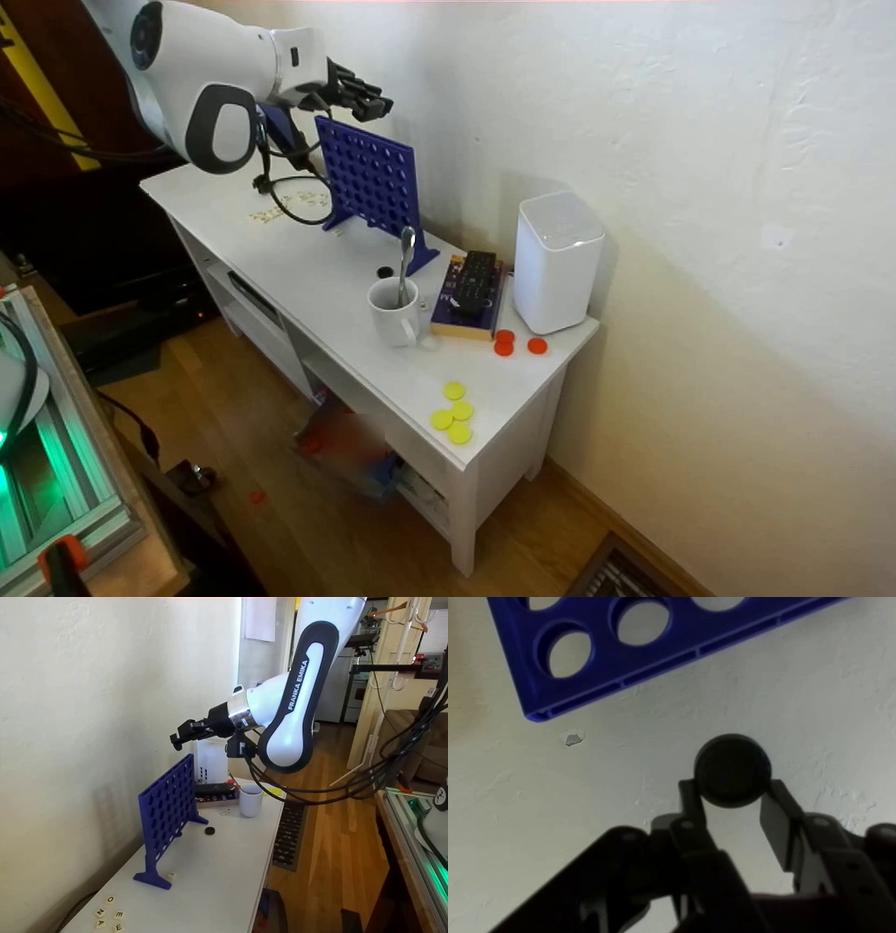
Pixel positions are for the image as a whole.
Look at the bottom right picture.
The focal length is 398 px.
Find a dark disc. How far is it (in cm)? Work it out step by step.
Location: (732, 769)
Edges: (694, 770), (771, 770)
Apparent size = 771 - 694 = 77 px
Physical size ~ 3.2 cm
Depth = focal length * physical size / apparent size = 398 * 3.2 / 77 = 16.5 cm
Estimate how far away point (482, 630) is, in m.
0.34
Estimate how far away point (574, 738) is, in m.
0.33
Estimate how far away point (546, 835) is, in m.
0.32
